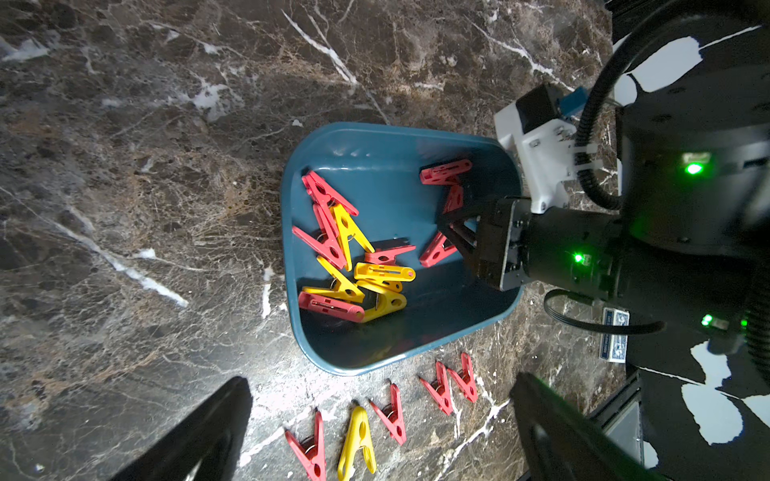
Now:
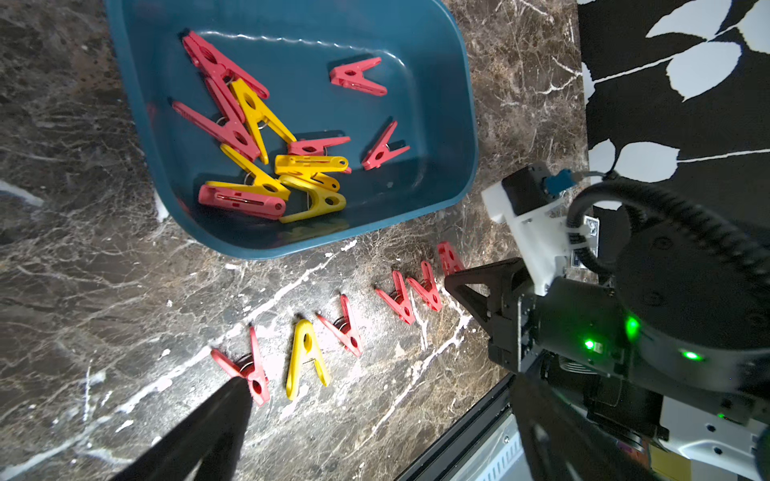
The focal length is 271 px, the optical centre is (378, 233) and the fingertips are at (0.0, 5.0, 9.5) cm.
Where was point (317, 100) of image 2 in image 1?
[392, 213]
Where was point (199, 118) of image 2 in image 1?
[306, 237]
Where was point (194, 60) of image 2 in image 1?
[309, 191]
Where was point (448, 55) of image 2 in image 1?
[501, 166]
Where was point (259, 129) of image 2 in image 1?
[348, 243]
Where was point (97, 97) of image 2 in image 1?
[237, 220]
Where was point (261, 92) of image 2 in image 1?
[352, 212]
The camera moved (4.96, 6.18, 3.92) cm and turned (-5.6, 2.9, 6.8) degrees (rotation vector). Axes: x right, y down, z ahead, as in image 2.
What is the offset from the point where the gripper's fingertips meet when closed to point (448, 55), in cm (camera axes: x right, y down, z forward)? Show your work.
Same point in image 1: (501, 166)
Lens distortion: small, but non-square pixels can throw off triangulation
Depth by eye ≈ 25.0 cm
Right of the camera ≈ 6.5 cm
Down from the camera ≈ -15.4 cm
From the fingertips = (right, down, depth) − fingertips = (6.5, -15.4, 25.0) − (0.0, 5.0, 9.5) = (6.5, -20.4, 15.5) cm
Would the fingertips close on that exact spot? no
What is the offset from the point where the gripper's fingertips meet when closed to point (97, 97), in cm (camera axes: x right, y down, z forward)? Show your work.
Same point in image 1: (237, 220)
Lens distortion: small
Corrected for the turn = (237, 220) rotated by (5.6, -2.9, -6.8) degrees = (216, 211)
Shift in x = 216 − 97 = 119 px
Pixels from centre = 216 − 378 = -162 px
Depth = (focal length × move right − pixels from centre × move ahead) / shift = (271 × 4.96 − (-162) × 3.92) / 119 = (1344.16 − (-635.04)) / 119 = 1979.2 / 119 = 16.6 cm
Right of the camera ≈ -17.3 cm
Down from the camera ≈ -7.9 cm
From the fingertips = (right, down, depth) − fingertips = (-17.3, -7.9, 16.6) − (0.0, 5.0, 9.5) = (-17.3, -12.9, 7.1) cm
Would the fingertips close on that exact spot? no
